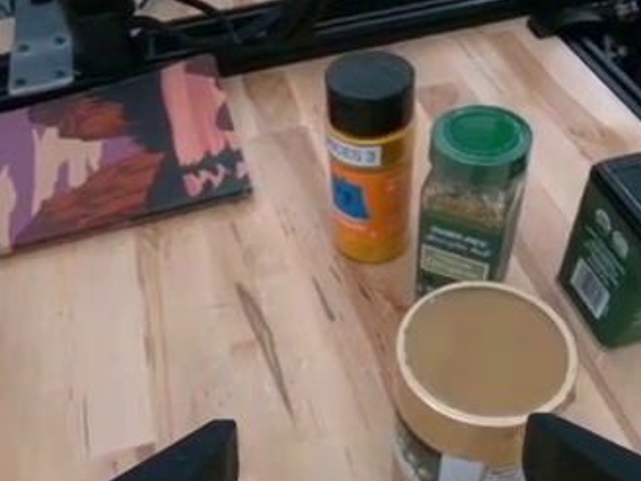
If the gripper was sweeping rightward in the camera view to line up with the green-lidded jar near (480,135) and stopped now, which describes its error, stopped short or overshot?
stopped short
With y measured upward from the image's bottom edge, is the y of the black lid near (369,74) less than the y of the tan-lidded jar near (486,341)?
no
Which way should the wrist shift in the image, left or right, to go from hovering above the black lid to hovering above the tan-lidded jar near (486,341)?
right
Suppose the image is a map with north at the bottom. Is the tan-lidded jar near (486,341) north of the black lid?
yes
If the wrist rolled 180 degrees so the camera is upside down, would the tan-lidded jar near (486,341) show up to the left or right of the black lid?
left
